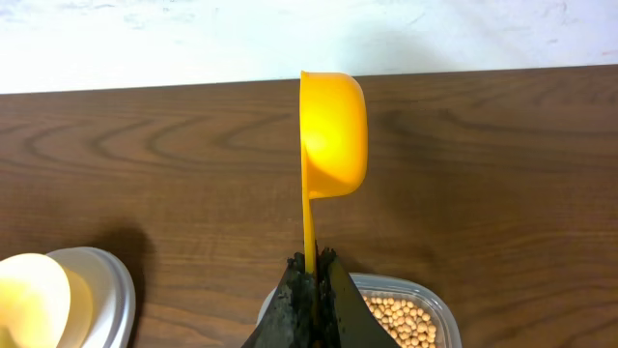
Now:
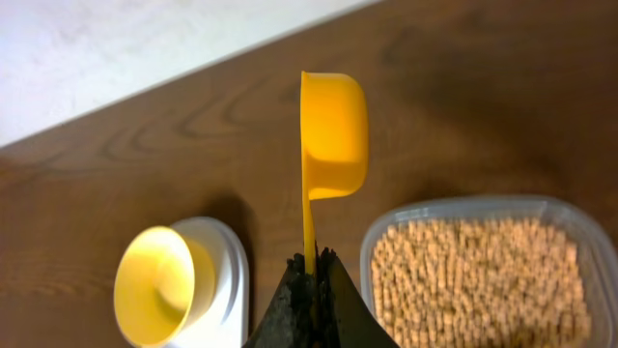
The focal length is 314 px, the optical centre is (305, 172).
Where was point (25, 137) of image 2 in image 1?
out of view
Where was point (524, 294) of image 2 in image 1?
out of view
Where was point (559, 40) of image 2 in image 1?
[447, 153]
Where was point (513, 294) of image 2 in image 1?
out of view
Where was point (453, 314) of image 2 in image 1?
out of view
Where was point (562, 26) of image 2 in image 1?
[450, 144]
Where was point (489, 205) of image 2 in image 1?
[376, 284]
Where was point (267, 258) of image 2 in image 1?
[159, 303]
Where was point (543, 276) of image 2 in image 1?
out of view
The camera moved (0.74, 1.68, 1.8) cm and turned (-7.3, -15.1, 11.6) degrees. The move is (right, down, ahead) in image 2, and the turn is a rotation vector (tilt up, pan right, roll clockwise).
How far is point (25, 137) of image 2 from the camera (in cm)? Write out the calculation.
In image 1: out of view, so can't triangulate
Depth ≈ 74.2 cm
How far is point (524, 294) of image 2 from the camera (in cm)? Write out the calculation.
In image 1: out of view, so can't triangulate
Depth ≈ 22.1 cm
